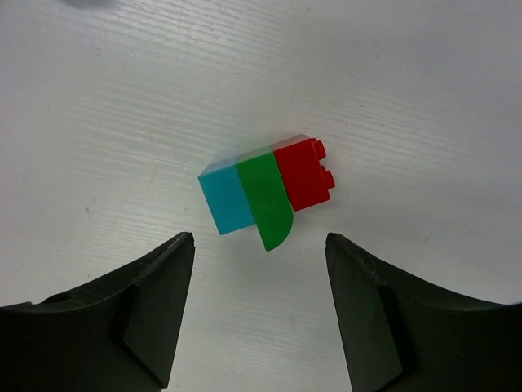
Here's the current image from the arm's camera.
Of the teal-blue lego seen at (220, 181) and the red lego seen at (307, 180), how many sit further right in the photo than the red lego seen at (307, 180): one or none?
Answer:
none
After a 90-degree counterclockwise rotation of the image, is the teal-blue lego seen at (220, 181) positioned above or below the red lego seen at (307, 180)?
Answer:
below
